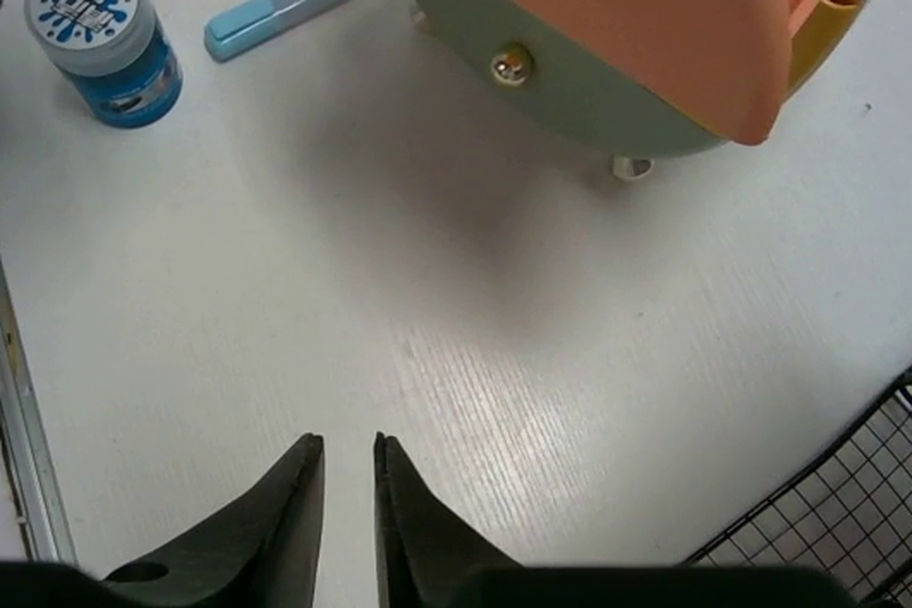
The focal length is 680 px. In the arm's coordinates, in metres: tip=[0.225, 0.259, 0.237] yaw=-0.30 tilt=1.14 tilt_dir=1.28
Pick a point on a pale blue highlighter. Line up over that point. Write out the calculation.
Pale blue highlighter: at (260, 19)
Spot straight below the gripper: (364, 508)
Gap right in the image: about -0.070 m
Gap up in the image: about 0.293 m
Image right, in the arm's axes = (cos(yaw), sin(yaw)) = (cos(-0.30), sin(-0.30)) = (0.955, -0.296)
Image up, in the arm's axes = (-sin(yaw), cos(yaw)) = (0.296, 0.955)
Move = gap right * image right + gap up * image up = -0.070 * (0.955, -0.296) + 0.293 * (0.296, 0.955) = (0.020, 0.301) m
Target = tip + move = (0.225, 0.259) + (0.020, 0.301) = (0.245, 0.560) m
Distance to move = sqrt(0.020^2 + 0.301^2) = 0.302 m
Already lined up (within 0.02 m)? 0.302 >= 0.02, so no
